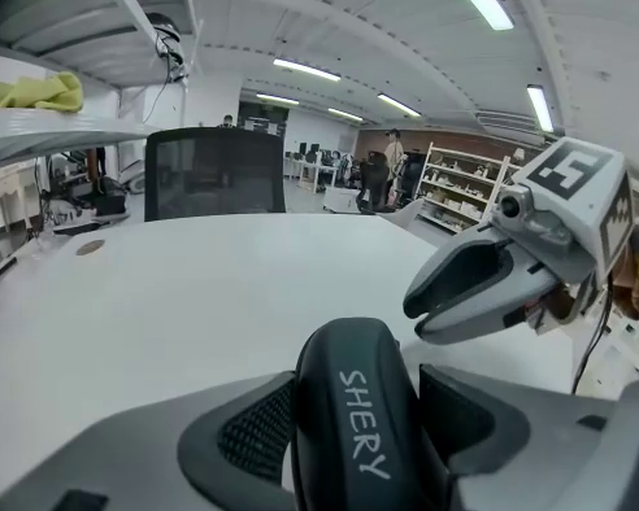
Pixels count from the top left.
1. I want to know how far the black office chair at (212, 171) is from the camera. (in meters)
0.635
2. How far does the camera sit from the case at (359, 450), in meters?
0.061
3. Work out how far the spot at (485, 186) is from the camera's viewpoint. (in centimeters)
310.3
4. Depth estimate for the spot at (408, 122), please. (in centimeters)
443.5
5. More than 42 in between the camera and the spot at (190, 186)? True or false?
False
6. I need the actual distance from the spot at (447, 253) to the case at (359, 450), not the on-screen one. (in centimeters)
16.7
